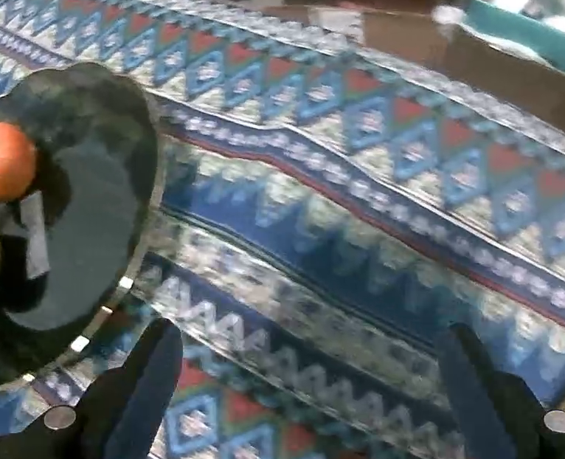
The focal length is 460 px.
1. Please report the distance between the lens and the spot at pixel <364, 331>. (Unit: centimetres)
I'd estimate 25 centimetres.
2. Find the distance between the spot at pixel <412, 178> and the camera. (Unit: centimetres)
The camera is 27 centimetres from the spot at pixel <412, 178>.
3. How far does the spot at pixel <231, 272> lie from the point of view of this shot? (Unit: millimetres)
Somewhere near 252 millimetres.
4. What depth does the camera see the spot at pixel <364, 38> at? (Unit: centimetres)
It's roughly 62 centimetres from the lens.
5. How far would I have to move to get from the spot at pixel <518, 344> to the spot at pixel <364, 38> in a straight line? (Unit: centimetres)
That's roughly 52 centimetres.
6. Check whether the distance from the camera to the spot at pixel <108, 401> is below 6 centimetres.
no
